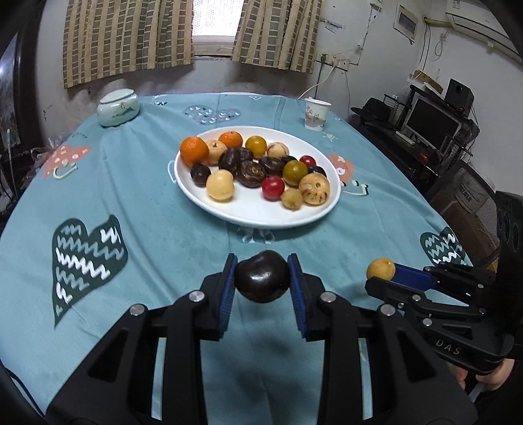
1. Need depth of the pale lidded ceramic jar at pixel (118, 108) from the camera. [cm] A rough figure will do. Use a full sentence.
The depth of the pale lidded ceramic jar at pixel (118, 108) is 38 centimetres.
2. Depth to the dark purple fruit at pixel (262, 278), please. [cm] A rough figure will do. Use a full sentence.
The dark purple fruit at pixel (262, 278) is at a depth of 10 centimetres.
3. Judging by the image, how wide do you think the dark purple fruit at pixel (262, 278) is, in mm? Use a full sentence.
The real width of the dark purple fruit at pixel (262, 278) is roughly 31 millimetres.
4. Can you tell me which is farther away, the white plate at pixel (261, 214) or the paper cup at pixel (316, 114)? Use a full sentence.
For the white plate at pixel (261, 214) versus the paper cup at pixel (316, 114), the deeper object is the paper cup.
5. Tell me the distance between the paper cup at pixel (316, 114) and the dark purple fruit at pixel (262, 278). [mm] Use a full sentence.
As the crow flies, the paper cup at pixel (316, 114) to the dark purple fruit at pixel (262, 278) is 492 millimetres.
